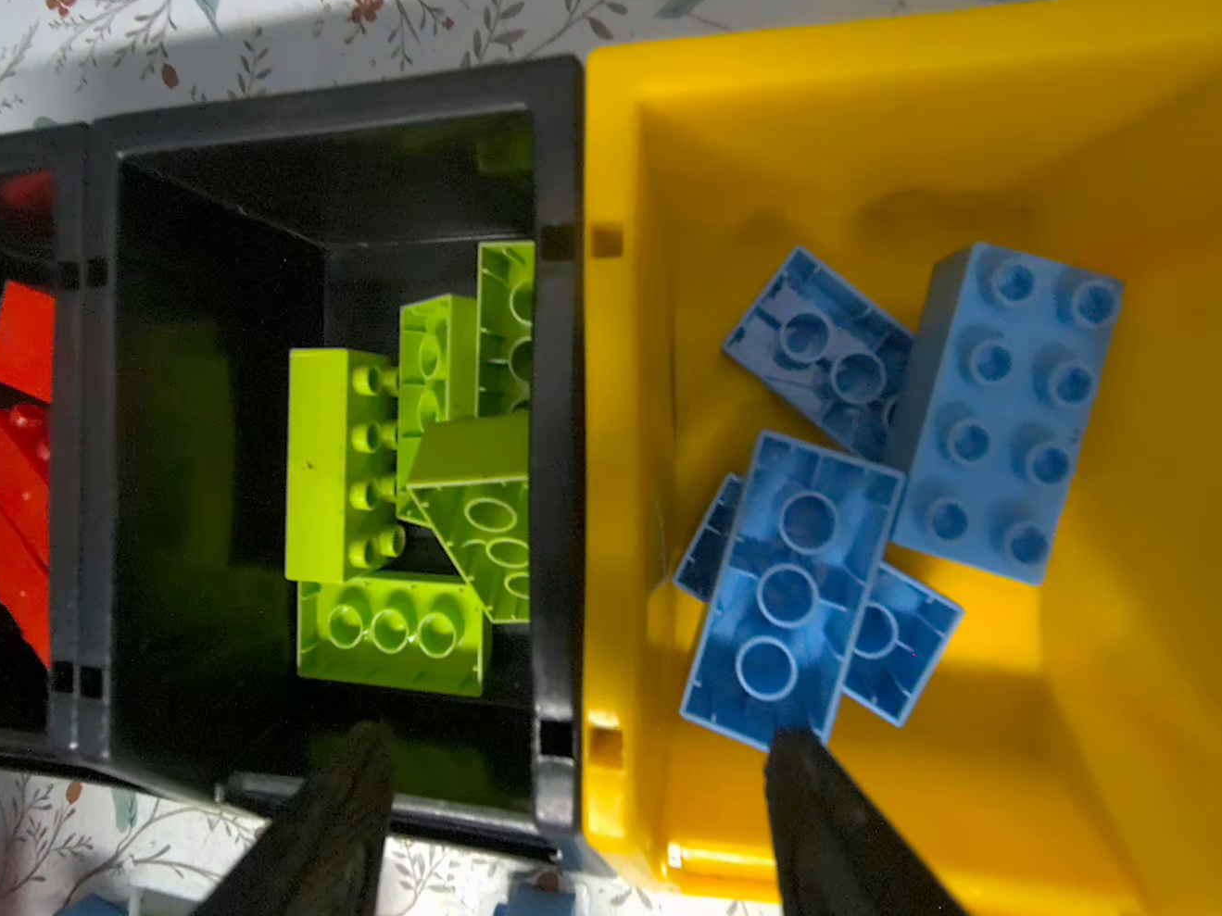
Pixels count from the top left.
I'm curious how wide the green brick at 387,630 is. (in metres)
Maybe 0.035 m.

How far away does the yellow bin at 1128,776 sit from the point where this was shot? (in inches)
5.3 in, roughly.

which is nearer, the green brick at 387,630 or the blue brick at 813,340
The blue brick is in front.

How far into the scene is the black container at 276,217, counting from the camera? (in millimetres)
Depth: 188 mm.

